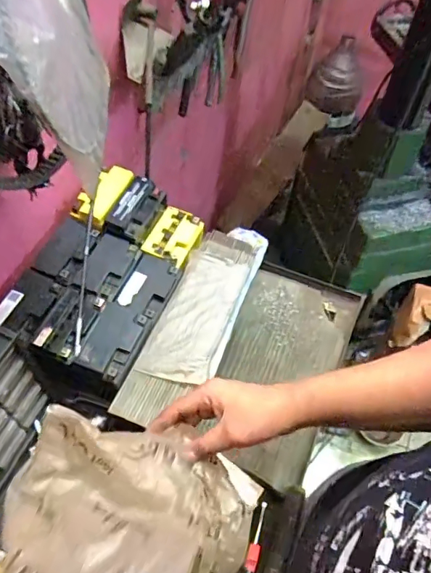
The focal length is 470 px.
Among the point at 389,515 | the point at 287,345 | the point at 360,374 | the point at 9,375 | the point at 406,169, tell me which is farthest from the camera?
the point at 406,169

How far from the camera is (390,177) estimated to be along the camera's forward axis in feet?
3.958

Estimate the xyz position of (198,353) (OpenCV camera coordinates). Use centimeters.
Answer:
(-2.4, 9.5, 66.9)

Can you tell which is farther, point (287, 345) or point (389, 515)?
point (287, 345)

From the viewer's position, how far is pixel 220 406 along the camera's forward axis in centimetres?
46.2

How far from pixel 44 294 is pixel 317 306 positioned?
1.470 feet

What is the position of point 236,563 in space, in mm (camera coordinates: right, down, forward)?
(21, 272, 454)

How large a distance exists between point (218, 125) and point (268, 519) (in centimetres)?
105.8

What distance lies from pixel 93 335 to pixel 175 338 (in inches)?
4.60

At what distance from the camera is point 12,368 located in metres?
0.553

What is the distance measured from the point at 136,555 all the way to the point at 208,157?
1303mm

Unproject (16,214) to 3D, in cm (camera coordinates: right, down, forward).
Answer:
(-28.1, -10.2, 66.5)

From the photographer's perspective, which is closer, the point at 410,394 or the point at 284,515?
the point at 410,394

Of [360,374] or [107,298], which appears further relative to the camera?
[107,298]

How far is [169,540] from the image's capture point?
0.348 metres

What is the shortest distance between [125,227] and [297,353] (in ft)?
1.117

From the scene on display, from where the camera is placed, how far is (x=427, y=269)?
1.331m

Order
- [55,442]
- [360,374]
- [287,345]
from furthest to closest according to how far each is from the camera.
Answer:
[287,345]
[360,374]
[55,442]

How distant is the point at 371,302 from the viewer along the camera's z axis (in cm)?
142.7

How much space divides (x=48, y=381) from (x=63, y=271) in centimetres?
16.6

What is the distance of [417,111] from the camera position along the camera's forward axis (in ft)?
3.658

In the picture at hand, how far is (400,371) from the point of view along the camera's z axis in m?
0.444

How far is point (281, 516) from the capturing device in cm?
60.5
